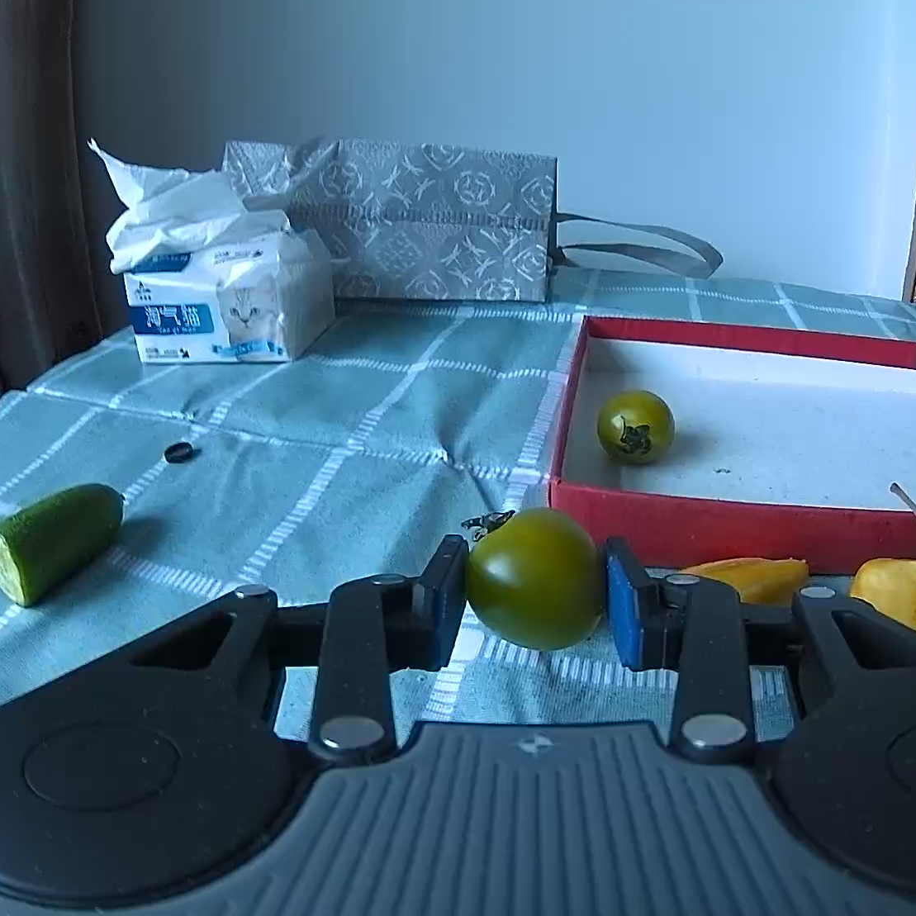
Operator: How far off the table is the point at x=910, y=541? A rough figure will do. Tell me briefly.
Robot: It's 2 cm up.
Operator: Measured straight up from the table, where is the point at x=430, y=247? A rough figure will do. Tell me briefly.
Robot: It's 5 cm up.
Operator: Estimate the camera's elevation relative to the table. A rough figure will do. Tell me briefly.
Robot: The camera is at 15 cm.
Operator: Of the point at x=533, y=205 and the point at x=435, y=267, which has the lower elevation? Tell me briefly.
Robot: It's the point at x=435, y=267.
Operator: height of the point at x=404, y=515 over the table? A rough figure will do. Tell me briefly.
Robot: It's 0 cm up.
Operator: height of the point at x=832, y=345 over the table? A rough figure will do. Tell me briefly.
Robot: It's 3 cm up.
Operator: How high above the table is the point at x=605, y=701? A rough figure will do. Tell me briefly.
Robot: It's 0 cm up.
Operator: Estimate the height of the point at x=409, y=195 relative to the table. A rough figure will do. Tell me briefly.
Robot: It's 9 cm up.
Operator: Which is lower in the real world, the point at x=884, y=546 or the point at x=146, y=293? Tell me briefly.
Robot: It's the point at x=884, y=546.
